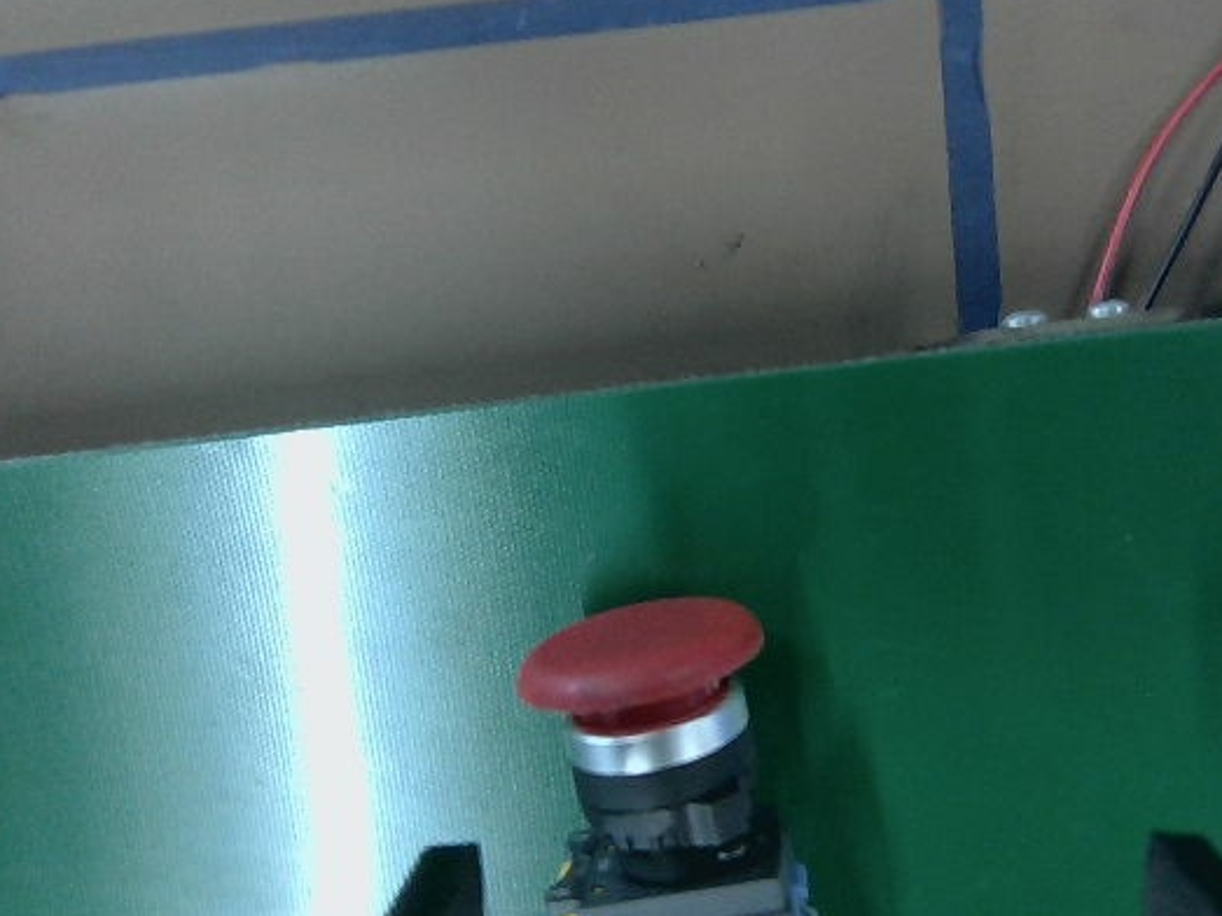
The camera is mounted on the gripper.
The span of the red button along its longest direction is 4.0 centimetres.
